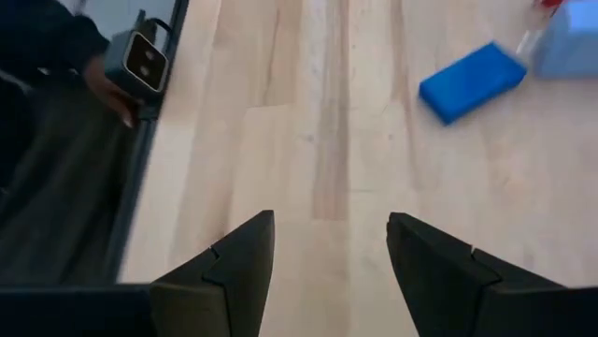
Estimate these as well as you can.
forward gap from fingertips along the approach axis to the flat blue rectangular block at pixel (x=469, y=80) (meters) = 0.12
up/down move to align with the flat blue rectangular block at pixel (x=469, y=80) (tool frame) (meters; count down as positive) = -0.04
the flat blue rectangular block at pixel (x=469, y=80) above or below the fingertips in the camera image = above
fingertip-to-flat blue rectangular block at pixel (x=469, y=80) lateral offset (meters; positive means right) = 0.11
